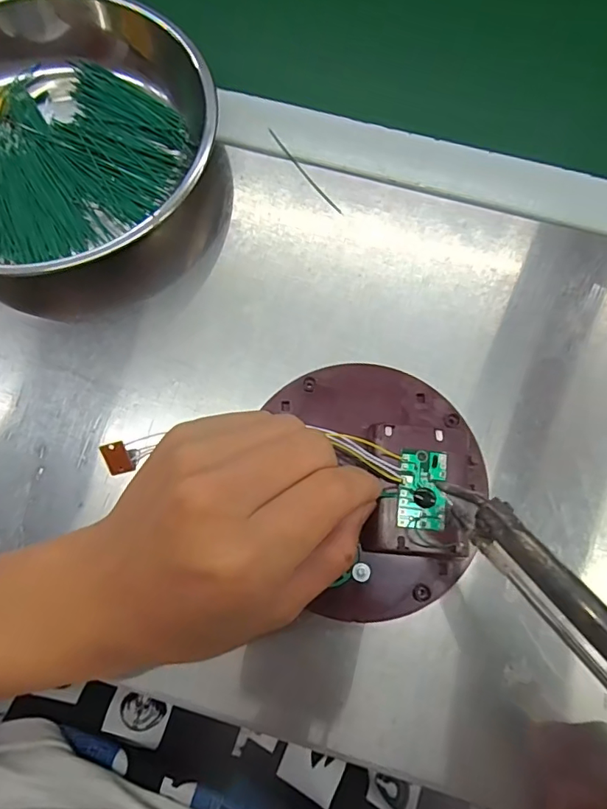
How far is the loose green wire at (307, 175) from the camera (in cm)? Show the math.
Opposite edges: (268, 130), (342, 216)
Physical size ~ 6.8 cm
Size in the image = sqrt((342 - 268)**2 + (216 - 130)**2) = 113 px
Focal length ~ 500 px
Depth = focal length * physical size / size in the image = 500 * 6.8 / 113 = 30.1 cm
